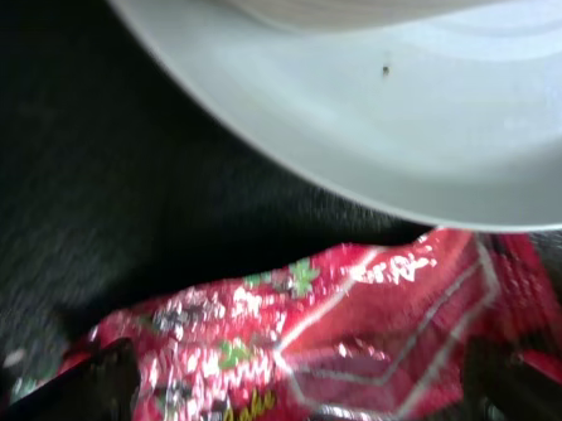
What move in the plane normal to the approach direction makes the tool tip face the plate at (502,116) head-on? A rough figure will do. Right by 5 cm, up by 5 cm.
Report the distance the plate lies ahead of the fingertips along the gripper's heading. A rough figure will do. Approx. 3 cm.
